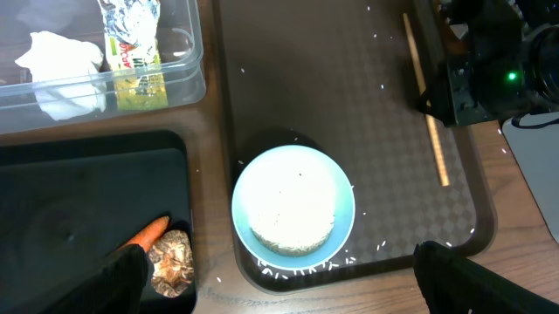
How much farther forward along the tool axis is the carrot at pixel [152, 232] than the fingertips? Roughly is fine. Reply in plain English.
Counting only the direction the gripper points, the carrot at pixel [152, 232] is ahead of the jaw tips by 6 inches.
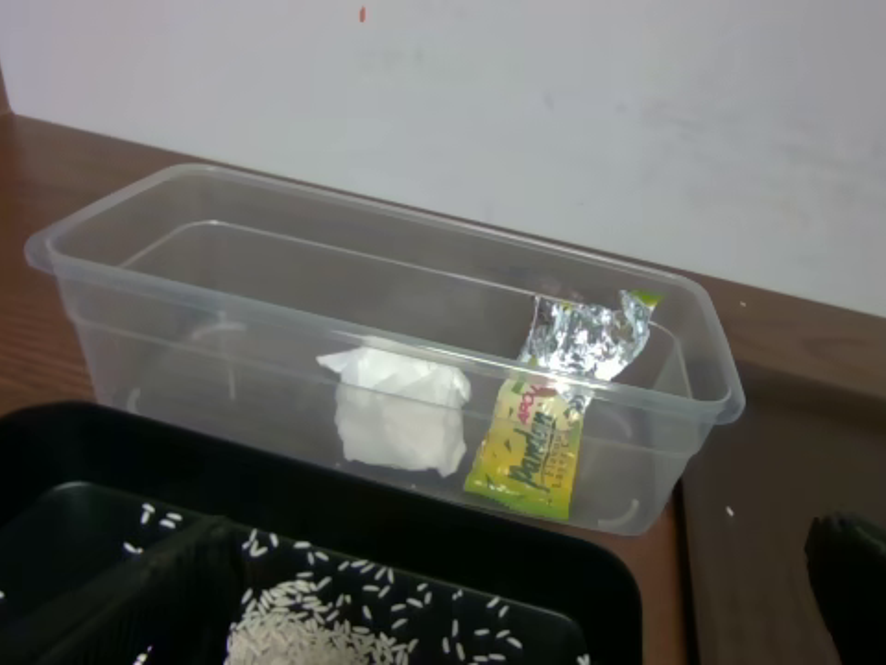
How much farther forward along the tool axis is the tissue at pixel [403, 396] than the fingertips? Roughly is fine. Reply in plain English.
Counting only the direction the gripper points, the tissue at pixel [403, 396] is ahead of the jaw tips by 6 inches.
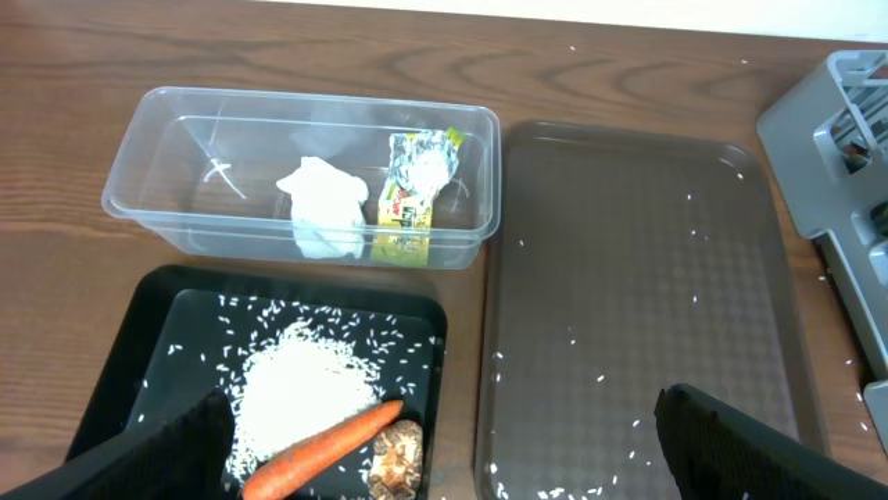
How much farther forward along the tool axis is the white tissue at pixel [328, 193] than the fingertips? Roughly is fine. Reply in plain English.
Counting only the direction the gripper points, the white tissue at pixel [328, 193] is ahead of the jaw tips by 14 inches.
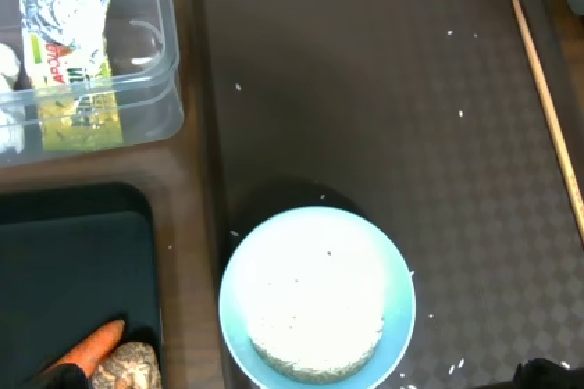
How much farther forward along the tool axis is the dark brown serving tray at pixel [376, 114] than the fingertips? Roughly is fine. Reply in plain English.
Counting only the direction the gripper points, the dark brown serving tray at pixel [376, 114] is ahead of the jaw tips by 11 inches.
